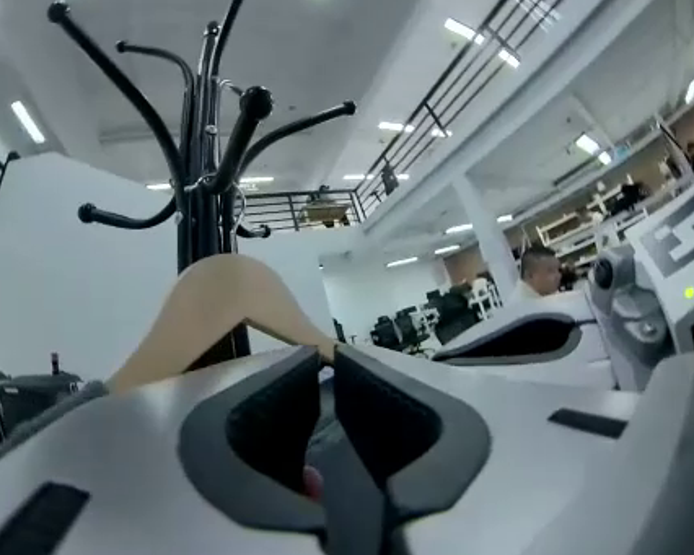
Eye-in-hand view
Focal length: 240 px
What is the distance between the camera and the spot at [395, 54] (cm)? 320.4 cm.
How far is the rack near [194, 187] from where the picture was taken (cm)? 18.9 cm.
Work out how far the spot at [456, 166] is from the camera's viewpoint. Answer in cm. 295.7 cm.
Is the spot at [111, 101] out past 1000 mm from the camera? Yes.
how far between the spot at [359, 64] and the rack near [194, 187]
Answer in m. 4.866 m.
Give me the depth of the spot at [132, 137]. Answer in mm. 3286 mm.
